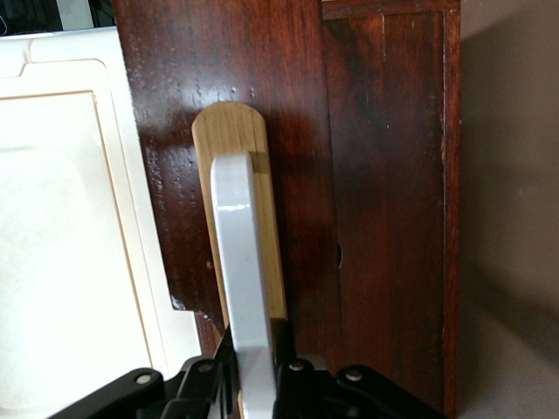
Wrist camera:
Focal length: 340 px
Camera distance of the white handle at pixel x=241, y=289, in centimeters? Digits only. 12.3
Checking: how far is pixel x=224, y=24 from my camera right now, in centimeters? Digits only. 12.6
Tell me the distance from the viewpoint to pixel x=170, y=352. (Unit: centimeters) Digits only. 26.8
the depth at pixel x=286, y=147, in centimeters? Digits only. 14.0
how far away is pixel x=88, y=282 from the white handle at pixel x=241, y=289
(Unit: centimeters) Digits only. 18.5
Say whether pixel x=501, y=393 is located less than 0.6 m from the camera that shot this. Yes.
